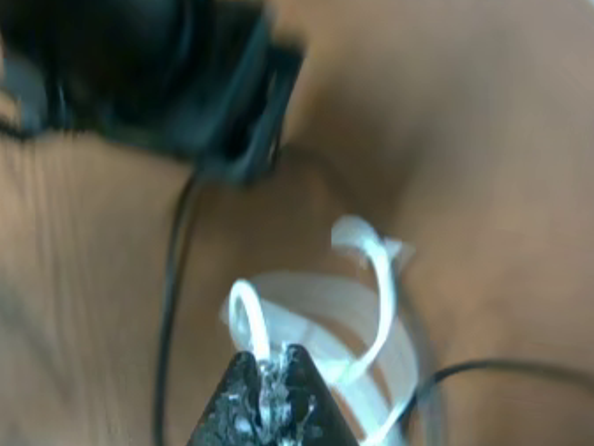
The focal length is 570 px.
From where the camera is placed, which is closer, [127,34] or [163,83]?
[127,34]

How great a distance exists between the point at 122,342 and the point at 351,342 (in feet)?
0.43

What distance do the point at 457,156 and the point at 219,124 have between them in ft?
0.81

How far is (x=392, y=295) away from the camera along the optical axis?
1.157 feet

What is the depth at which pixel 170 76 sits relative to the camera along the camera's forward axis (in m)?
0.20

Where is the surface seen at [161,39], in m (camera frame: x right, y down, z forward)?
(-0.045, -0.060, 0.183)

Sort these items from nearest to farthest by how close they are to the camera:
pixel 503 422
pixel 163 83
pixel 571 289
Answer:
pixel 163 83, pixel 503 422, pixel 571 289

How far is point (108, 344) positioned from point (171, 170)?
0.12 m

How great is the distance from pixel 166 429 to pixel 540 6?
44.5 cm

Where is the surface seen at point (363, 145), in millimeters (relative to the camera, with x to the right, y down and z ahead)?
(46, -54, 404)

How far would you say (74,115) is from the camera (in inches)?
8.13

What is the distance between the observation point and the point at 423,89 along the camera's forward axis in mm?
435

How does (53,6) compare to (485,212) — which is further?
(485,212)

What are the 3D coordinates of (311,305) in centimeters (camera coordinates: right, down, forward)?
(0.8, 4.9, 34.4)

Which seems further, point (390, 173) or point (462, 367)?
point (390, 173)

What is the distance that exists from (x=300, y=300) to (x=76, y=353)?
0.431 feet

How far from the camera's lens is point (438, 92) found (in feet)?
1.43

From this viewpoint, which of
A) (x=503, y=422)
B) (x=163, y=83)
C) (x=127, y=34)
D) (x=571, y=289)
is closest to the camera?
(x=127, y=34)

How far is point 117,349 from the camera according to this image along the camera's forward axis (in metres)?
0.32

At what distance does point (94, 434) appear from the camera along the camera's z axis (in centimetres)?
29.6

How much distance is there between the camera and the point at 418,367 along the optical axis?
33.3cm

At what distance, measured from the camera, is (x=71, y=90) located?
7.42 inches

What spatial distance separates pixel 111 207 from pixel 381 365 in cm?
19.2
